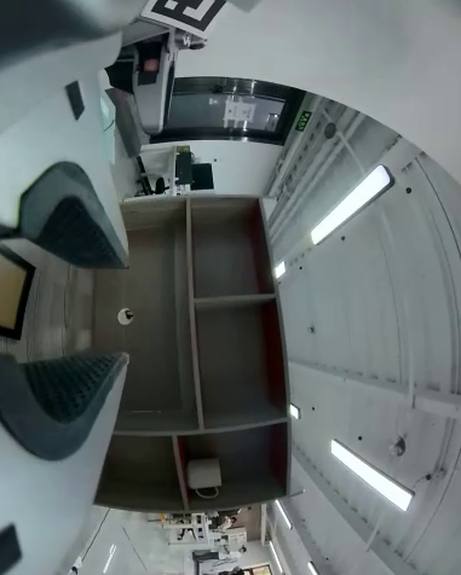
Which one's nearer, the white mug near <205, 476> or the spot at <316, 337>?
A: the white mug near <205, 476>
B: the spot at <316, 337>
A
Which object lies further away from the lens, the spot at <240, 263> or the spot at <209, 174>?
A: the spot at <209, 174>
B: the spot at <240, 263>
A
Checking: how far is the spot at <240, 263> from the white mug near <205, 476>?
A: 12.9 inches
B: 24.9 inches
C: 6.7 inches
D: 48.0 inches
B
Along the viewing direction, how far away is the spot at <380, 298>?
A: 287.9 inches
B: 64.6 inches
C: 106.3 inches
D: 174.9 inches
B
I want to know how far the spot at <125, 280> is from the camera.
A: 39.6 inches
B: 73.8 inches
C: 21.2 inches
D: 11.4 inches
C
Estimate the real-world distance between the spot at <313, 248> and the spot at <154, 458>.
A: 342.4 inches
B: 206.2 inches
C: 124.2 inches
C
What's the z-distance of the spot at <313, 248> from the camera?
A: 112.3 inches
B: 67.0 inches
A
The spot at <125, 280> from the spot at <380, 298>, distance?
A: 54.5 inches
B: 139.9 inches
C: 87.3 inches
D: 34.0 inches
C
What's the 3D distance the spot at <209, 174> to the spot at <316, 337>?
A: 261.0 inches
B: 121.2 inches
B
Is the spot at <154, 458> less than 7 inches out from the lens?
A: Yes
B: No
B
